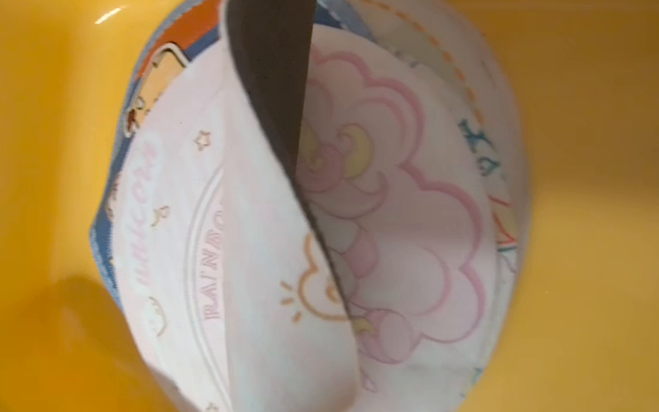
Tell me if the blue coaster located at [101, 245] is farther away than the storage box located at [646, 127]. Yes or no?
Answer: Yes.
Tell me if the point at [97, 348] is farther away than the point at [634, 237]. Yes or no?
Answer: Yes.
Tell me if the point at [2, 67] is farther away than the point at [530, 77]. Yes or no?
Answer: Yes.
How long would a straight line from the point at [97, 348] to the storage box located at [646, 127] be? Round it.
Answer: 0.27 m.
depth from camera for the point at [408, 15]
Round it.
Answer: 0.16 m.
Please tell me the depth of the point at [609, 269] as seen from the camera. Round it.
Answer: 0.15 m.
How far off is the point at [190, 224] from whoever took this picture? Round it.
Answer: 0.17 m.
